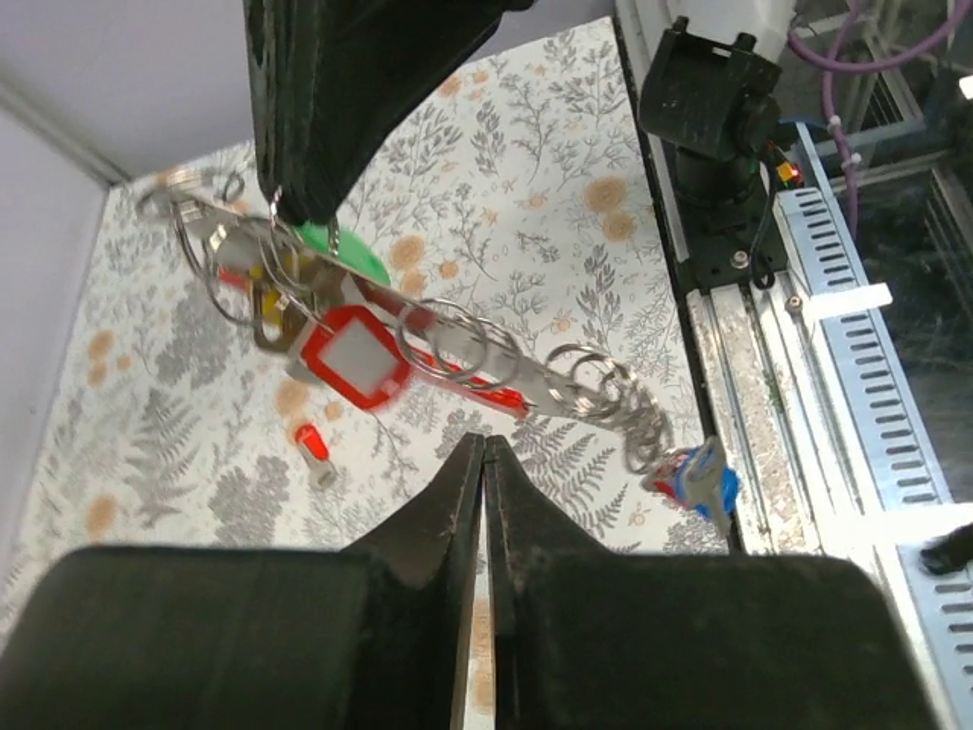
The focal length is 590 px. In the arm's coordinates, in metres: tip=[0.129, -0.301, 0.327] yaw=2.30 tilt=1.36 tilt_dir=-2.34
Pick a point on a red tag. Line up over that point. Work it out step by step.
Red tag: at (353, 353)
Spot straight below the gripper: (621, 590)
Offset right in the picture ≈ -0.022 m
Offset up in the picture ≈ 0.017 m
Picture right, in the arm's axes = (cos(yaw), sin(yaw)) = (cos(2.30), sin(2.30)) = (-0.666, 0.746)
Picture up, in the arm's axes = (-sin(yaw), cos(yaw)) = (-0.746, -0.666)
Move = offset right · picture right + offset up · picture up = -0.022 · (-0.666, 0.746) + 0.017 · (-0.746, -0.666) = (0.002, -0.028) m
Goal = tip + move = (0.129, -0.301) + (0.002, -0.028) = (0.131, -0.329) m
Distance to move = √(0.002² + (-0.028)²) = 0.028 m
Lined up before moving (within 0.02 m)? 0.028 ≥ 0.02, so no
